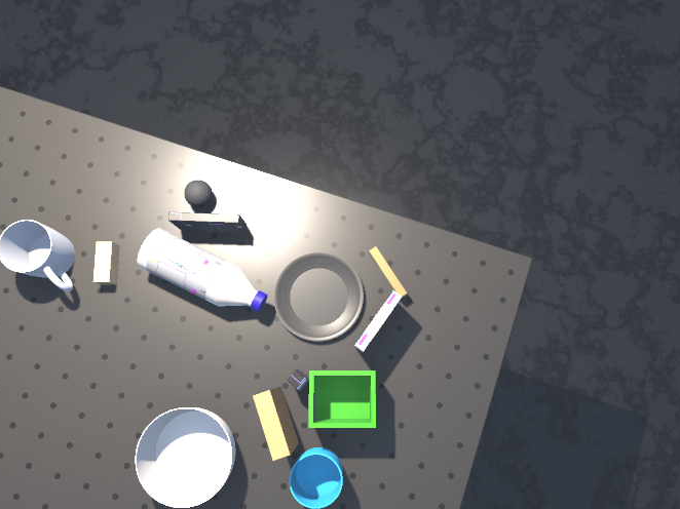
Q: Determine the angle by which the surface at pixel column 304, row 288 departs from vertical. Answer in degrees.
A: 90
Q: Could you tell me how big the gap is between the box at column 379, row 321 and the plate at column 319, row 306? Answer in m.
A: 0.021
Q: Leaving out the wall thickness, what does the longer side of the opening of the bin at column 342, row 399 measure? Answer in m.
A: 0.080
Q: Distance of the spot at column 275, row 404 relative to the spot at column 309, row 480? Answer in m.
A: 0.159
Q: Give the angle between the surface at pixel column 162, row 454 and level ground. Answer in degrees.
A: 0
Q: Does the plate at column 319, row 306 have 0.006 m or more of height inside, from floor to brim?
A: yes
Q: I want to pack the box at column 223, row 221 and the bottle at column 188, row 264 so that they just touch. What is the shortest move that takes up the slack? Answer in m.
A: 0.014
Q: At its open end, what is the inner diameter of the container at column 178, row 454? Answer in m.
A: 0.132
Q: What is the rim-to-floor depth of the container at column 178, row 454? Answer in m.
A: 0.057
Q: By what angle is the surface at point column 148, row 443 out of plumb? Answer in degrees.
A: 8
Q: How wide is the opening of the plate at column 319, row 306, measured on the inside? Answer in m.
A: 0.129
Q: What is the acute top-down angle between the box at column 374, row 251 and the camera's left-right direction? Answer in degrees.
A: 57
